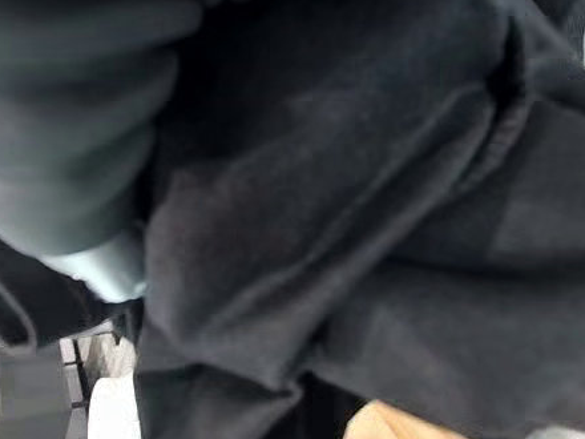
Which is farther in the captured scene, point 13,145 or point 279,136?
point 279,136

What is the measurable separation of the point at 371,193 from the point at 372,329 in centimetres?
2.5

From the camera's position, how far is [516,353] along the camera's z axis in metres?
0.078

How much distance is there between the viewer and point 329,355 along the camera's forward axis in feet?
0.249

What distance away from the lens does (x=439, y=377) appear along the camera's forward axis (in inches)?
3.13

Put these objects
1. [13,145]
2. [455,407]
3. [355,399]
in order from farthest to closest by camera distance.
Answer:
[355,399], [455,407], [13,145]

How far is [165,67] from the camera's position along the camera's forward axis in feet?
0.214

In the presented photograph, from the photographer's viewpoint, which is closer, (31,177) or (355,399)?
(31,177)

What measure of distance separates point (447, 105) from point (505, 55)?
0.054 feet

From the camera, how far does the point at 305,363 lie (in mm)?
74

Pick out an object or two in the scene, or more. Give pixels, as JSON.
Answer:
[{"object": "cloth", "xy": [403, 222]}]

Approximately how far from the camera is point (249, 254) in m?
0.077

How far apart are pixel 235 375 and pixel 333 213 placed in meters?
0.036

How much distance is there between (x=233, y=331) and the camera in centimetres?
7.0

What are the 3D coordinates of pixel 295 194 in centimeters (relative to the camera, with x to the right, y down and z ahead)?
(0.1, -0.5, 8.2)

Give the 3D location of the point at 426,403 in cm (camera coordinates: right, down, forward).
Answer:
(2.4, 3.3, 7.7)

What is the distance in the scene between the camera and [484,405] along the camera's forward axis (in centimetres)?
7.6
